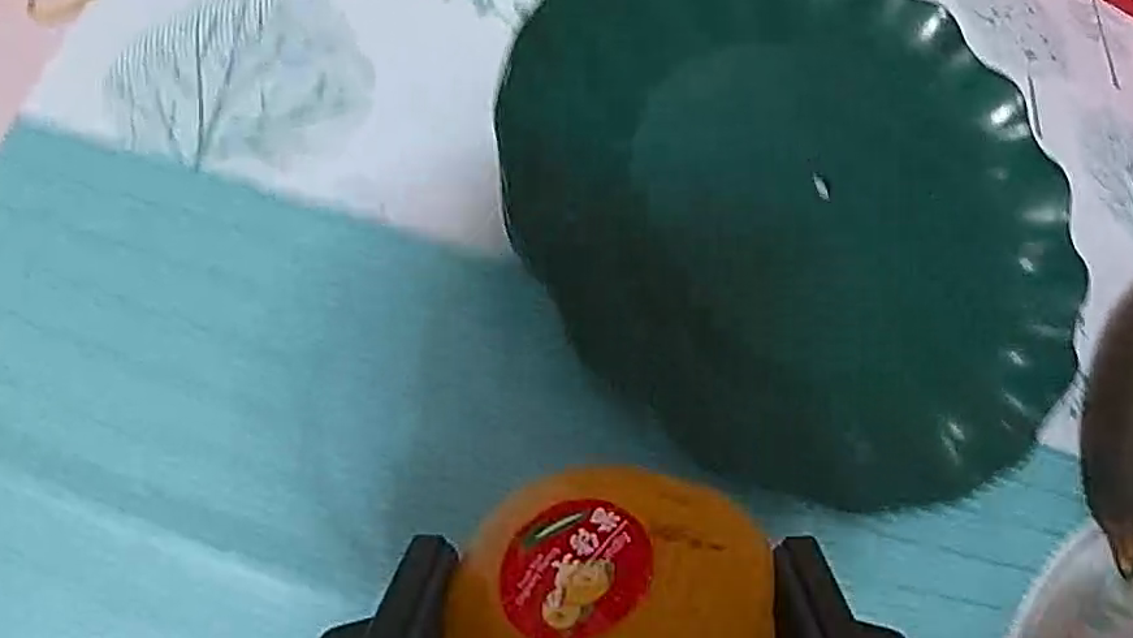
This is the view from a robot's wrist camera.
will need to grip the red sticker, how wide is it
0.021 m

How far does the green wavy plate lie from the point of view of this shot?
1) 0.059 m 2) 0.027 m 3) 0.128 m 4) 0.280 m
4) 0.280 m

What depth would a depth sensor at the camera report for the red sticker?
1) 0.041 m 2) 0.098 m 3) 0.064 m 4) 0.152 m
2) 0.098 m

